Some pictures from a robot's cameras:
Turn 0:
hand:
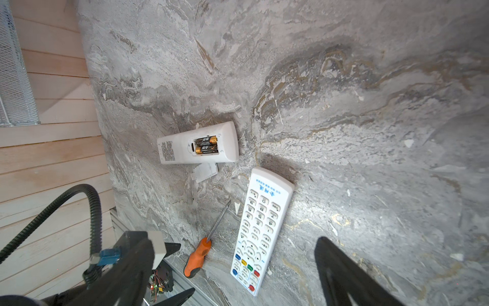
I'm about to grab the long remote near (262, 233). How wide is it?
50 millimetres
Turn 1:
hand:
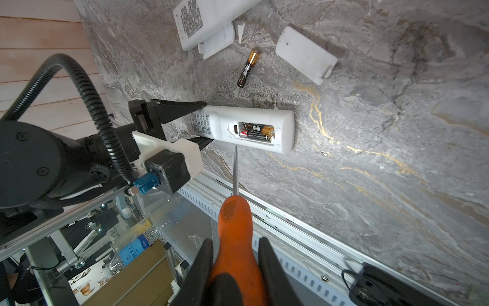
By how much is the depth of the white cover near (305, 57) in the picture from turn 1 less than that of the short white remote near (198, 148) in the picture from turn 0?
89 millimetres
